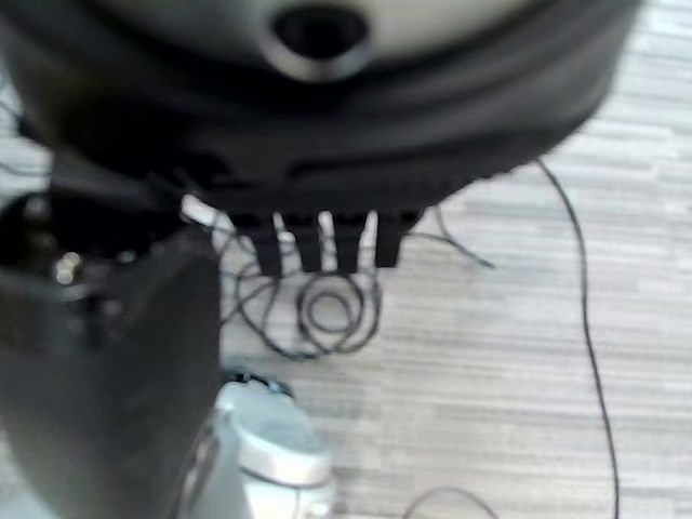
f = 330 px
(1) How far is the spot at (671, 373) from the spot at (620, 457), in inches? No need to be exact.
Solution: about 6 inches
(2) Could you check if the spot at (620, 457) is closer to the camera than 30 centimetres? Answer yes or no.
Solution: no
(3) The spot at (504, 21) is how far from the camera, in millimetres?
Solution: about 40 millimetres
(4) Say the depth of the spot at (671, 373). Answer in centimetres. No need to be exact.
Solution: about 51 centimetres
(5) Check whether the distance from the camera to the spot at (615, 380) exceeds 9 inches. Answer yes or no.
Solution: yes
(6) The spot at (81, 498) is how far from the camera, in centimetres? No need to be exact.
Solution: about 8 centimetres
